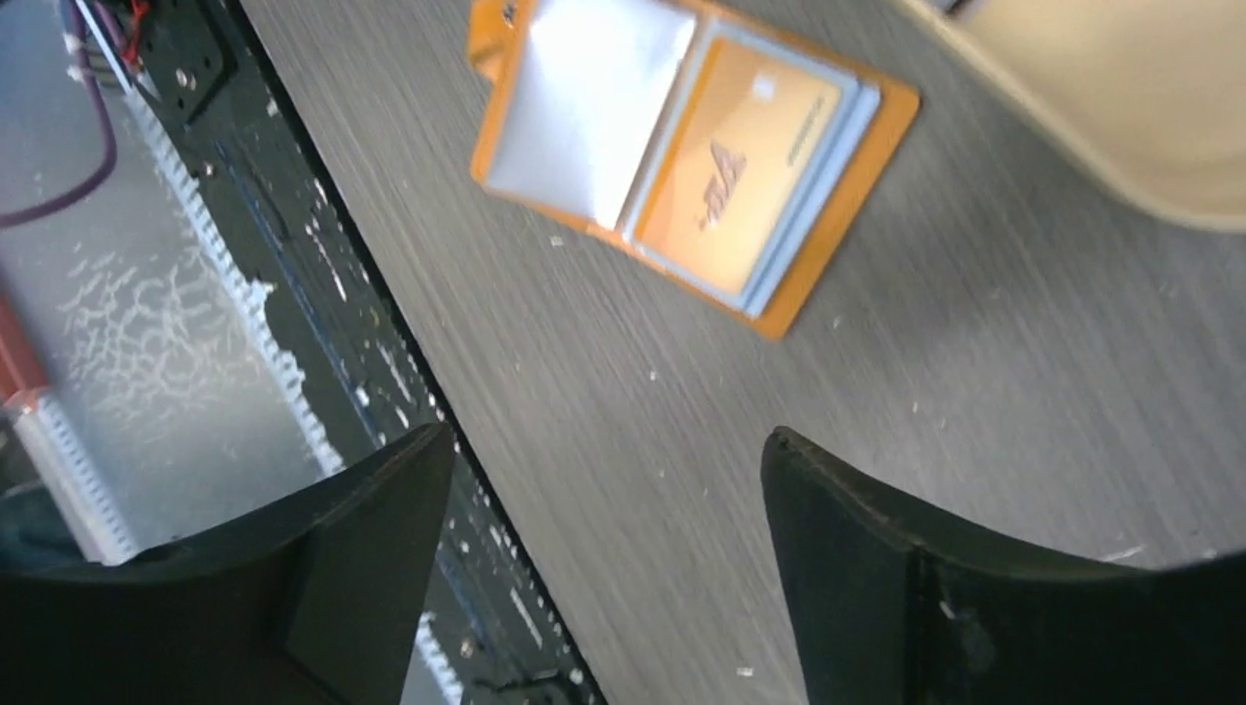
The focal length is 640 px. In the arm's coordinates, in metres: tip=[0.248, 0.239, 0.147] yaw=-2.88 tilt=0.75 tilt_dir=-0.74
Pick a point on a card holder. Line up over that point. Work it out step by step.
Card holder: pixel (694, 135)
Where the gripper would land: (751, 330)
Gap right in the picture ≈ -0.025 m
Gap up in the picture ≈ 0.077 m
Picture right, in the arm's axes = (cos(yaw), sin(yaw)) = (cos(-2.88), sin(-2.88)) = (-0.966, -0.259)
Picture up, in the arm's axes = (-sin(yaw), cos(yaw)) = (0.259, -0.966)
Move = gap right * picture right + gap up * picture up = -0.025 * (-0.966, -0.259) + 0.077 * (0.259, -0.966) = (0.044, -0.068) m
Goal = tip + move = (0.248, 0.239) + (0.044, -0.068) = (0.292, 0.171) m
Distance to move = sqrt(0.044^2 + (-0.068)^2) = 0.081 m
Already lined up (within 0.02 m)? 0.081 >= 0.02, so no
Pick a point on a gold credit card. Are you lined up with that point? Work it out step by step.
Gold credit card: pixel (758, 113)
Where the gripper would land: (751, 330)
Gap right in the picture ≈ 0.001 m
Gap up in the picture ≈ 0.084 m
Picture right, in the arm's axes = (cos(yaw), sin(yaw)) = (cos(-2.88), sin(-2.88)) = (-0.966, -0.259)
Picture up, in the arm's axes = (-sin(yaw), cos(yaw)) = (0.259, -0.966)
Move = gap right * picture right + gap up * picture up = 0.001 * (-0.966, -0.259) + 0.084 * (0.259, -0.966) = (0.021, -0.081) m
Goal = tip + move = (0.248, 0.239) + (0.021, -0.081) = (0.269, 0.158) m
Distance to move = sqrt(0.021^2 + (-0.081)^2) = 0.084 m
Lined up (within 0.02 m)? 0.084 >= 0.02, so no
